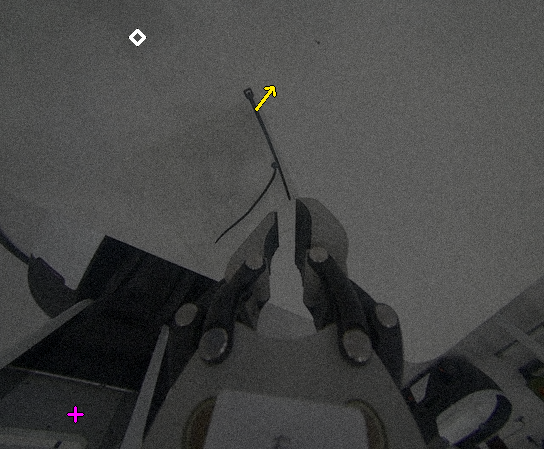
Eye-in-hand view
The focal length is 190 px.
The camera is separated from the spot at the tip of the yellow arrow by 14.8 cm.
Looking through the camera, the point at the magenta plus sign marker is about 34.2 cm away.
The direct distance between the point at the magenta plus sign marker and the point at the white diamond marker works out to 61.5 cm.
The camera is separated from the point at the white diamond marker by 12.7 cm.
